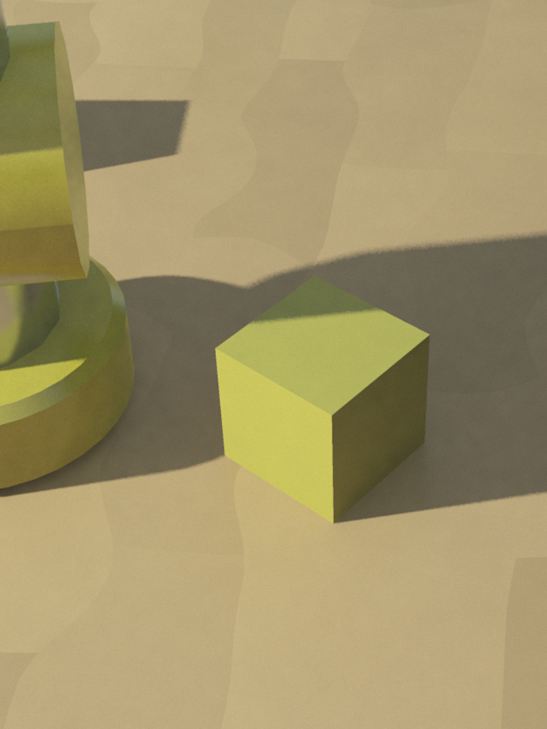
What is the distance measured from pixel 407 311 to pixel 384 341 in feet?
0.283

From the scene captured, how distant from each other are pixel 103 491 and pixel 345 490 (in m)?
0.079

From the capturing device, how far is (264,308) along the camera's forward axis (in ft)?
1.678

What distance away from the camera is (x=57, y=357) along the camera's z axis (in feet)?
1.449

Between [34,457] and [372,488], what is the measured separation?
0.356ft

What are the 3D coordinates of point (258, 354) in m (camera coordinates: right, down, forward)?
(-0.004, -0.003, 0.420)

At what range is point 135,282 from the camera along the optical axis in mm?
526

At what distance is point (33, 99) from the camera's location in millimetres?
383

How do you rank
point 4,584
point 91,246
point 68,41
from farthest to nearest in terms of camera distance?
point 68,41 > point 91,246 > point 4,584

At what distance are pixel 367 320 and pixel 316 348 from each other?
0.020 meters

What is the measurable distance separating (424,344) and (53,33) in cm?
14.5

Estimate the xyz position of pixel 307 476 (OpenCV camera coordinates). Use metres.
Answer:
(0.010, 0.035, 0.426)

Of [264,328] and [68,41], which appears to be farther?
[68,41]

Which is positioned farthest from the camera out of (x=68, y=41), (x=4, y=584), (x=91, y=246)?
(x=68, y=41)

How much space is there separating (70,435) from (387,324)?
4.25 inches

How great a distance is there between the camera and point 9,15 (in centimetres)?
69.5

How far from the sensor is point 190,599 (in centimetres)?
41.0

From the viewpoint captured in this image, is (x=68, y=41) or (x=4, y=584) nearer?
(x=4, y=584)

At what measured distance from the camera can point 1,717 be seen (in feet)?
1.252

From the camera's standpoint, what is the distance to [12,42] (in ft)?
1.293

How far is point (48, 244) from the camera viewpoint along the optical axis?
0.397 meters

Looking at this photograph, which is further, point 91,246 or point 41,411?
point 91,246

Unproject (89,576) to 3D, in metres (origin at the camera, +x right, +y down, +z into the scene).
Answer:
(-0.056, 0.065, 0.418)
